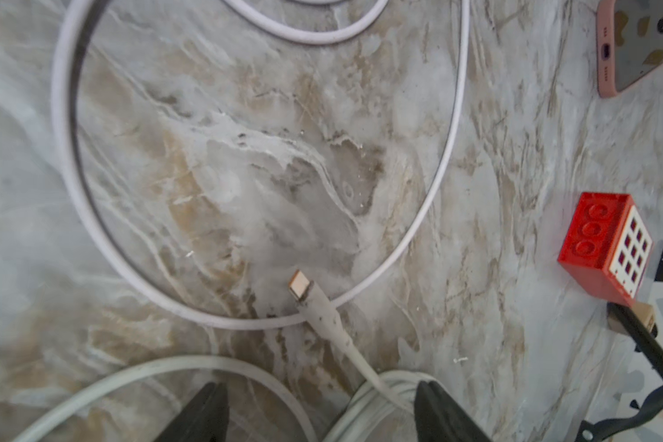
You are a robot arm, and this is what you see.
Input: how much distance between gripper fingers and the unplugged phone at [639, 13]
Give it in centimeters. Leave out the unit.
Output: 37.8
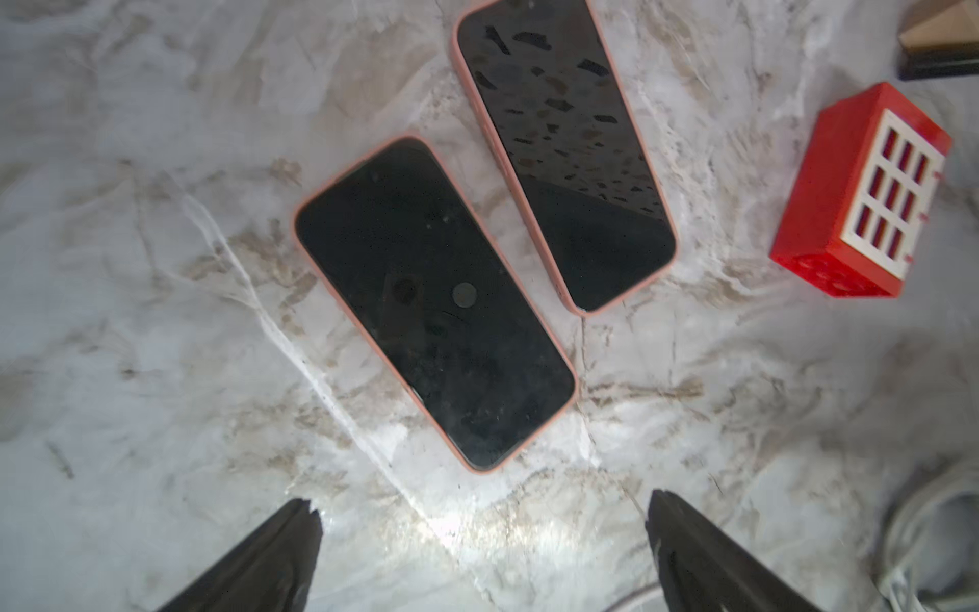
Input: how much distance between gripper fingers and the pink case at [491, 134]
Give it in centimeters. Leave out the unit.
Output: 15.0
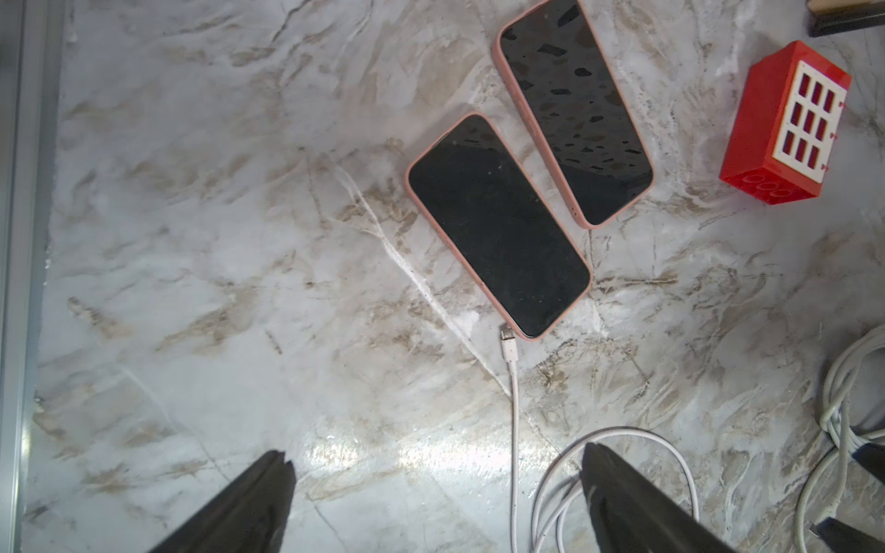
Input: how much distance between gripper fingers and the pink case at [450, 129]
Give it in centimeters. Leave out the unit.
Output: 18.7
